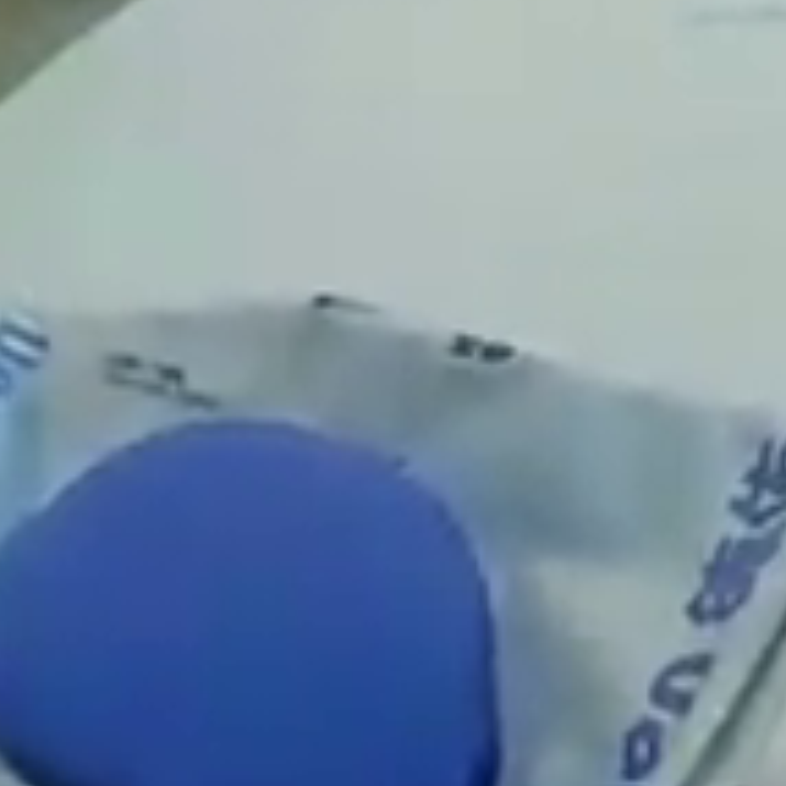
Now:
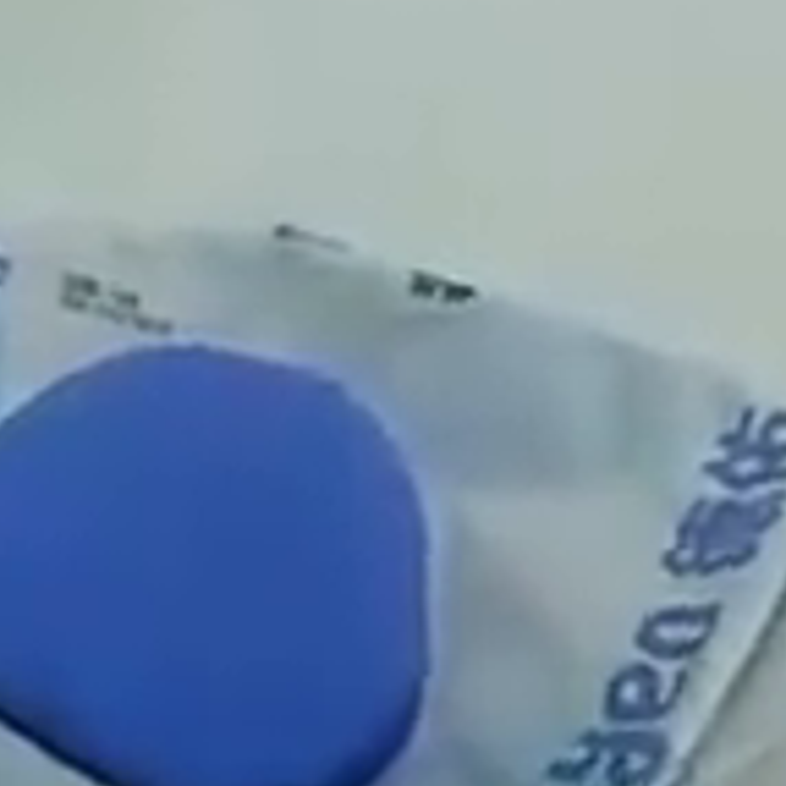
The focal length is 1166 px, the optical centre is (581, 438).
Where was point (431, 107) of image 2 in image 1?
[470, 261]
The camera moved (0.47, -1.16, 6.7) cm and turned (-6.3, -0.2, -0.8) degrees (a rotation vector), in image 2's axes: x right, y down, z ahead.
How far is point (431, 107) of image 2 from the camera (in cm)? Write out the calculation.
Same point in image 1: (470, 261)
Lens distortion: too large to triangulate
Depth ≈ 26.8 cm
